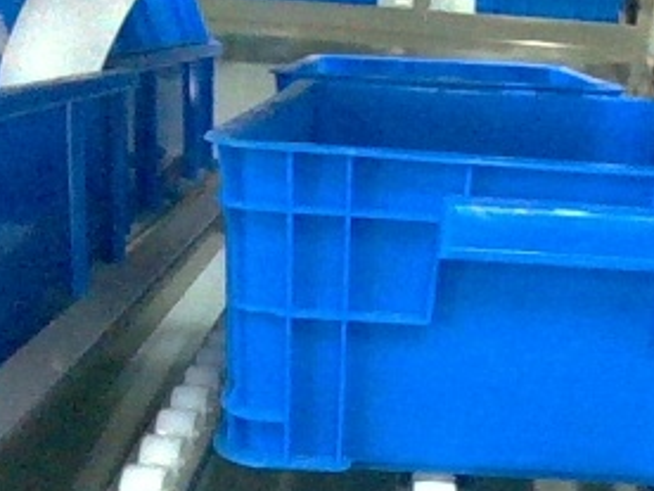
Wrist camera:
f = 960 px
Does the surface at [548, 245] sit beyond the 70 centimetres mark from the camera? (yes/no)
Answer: No.
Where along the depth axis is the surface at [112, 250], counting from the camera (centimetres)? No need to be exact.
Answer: Around 77 centimetres.
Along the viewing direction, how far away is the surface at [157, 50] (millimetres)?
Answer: Around 931 millimetres.
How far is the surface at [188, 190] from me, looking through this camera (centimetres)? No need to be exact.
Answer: Around 97 centimetres.
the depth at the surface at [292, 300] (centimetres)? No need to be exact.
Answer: Around 45 centimetres.
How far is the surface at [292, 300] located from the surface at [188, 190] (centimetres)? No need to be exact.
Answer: Around 54 centimetres.
